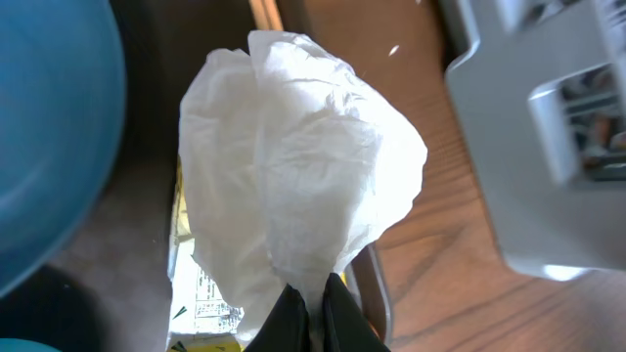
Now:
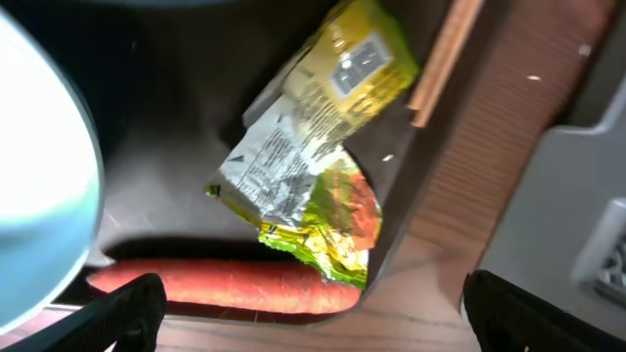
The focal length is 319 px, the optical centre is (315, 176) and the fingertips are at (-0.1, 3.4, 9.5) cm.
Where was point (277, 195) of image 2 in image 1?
[237, 310]
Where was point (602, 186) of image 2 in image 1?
[515, 93]
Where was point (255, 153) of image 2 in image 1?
[193, 296]
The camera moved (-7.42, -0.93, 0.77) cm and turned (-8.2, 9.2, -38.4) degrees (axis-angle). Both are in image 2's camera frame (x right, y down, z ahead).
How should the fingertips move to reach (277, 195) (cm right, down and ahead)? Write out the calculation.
In image 1: (237, 310)
Lens distortion: small
With the camera's turn undone = (237, 310) rotated by (8.2, -9.2, 38.4) degrees = (132, 174)
Parallax in x = 132 - 277 = -145 px
Pixels from centre = 132 - 315 = -183 px
Depth = (focal length * move right - pixels from centre * move ahead) / parallax = (319 * (-7.42) - (-183) * 0.77) / (-145) = (-2366.98 - (-140.91)) / (-145) = -2226.07 / (-145) = 15.4 cm
Right of the camera = (x - centre x) * depth / focal length = (277 - 315) * 15.4 / 319 = -1.8 cm
Down from the camera = (y - centre y) * depth / focal length = (195 - 176) * 15.4 / 319 = 0.9 cm
From the fingertips = (right, down, depth) - fingertips = (-1.8, 0.9, 15.4) - (-0.1, 3.4, 9.5) = (-1.7, -2.5, 5.9) cm
Between the fingers? no
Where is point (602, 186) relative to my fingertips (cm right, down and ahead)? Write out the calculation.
In image 1: (515, 93)
Lens distortion: small
With the camera's turn undone = (515, 93) rotated by (8.2, -9.2, 38.4) degrees = (476, 174)
Parallax in x = 476 - 602 = -126 px
Pixels from centre = 476 - 315 = 161 px
Depth = (focal length * move right - pixels from centre * move ahead) / parallax = (319 * (-7.42) - 161 * 0.77) / (-126) = (-2366.98 - 123.97) / (-126) = -2490.95 / (-126) = 19.8 cm
Right of the camera: about 18.0 cm
Down from the camera: about 0.6 cm
From the fingertips = (right, down, depth) - fingertips = (18.0, 0.6, 19.8) - (-0.1, 3.4, 9.5) = (18.1, -2.8, 10.3) cm
Between the fingers? no
